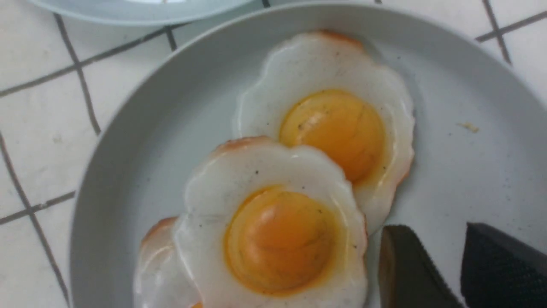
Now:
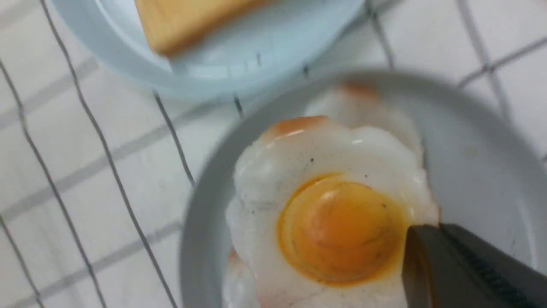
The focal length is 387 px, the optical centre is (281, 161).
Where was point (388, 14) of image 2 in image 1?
out of view
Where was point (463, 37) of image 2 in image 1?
out of view
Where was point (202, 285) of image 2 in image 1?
[101, 275]
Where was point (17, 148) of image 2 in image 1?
out of view
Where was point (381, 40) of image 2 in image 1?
out of view
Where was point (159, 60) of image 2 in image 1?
out of view
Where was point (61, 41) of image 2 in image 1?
out of view
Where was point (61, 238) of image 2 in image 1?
out of view
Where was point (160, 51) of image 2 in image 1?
out of view
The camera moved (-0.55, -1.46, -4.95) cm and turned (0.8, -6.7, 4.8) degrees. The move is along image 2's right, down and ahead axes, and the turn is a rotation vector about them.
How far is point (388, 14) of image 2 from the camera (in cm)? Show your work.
Match in image 1: out of view, so can't triangulate
Depth ≈ 19.4 cm
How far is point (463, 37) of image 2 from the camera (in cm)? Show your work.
Match in image 1: out of view, so can't triangulate
Depth ≈ 19.0 cm
